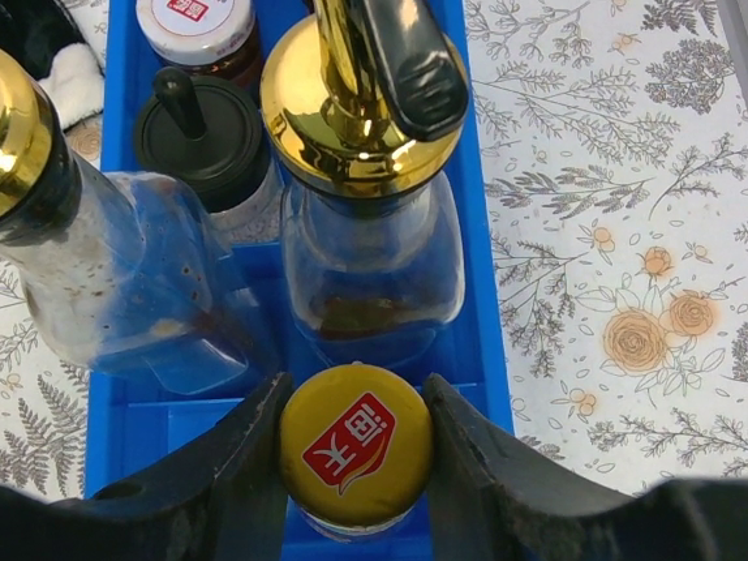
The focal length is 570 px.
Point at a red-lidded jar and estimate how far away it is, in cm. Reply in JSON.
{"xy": [198, 29], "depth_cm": 29.0}
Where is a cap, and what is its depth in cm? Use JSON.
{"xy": [356, 418], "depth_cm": 11.4}
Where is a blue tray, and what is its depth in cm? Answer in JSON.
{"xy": [145, 422], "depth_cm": 30.1}
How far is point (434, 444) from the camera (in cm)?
11.3
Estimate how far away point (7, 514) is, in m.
0.04
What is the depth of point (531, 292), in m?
0.36
